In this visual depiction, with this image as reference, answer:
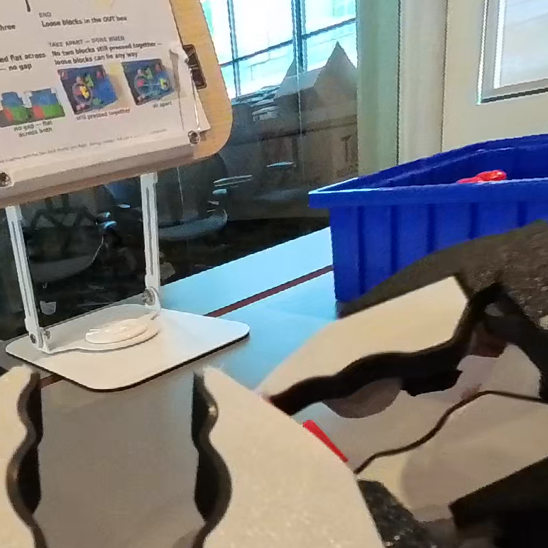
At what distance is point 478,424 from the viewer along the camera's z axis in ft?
0.628

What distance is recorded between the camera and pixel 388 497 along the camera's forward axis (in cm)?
9.3

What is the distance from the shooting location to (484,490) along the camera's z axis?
0.578 feet

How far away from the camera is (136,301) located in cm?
69.3

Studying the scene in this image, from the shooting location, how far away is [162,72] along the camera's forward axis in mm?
570

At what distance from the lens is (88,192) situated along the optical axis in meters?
3.797

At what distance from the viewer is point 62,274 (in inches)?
120.37
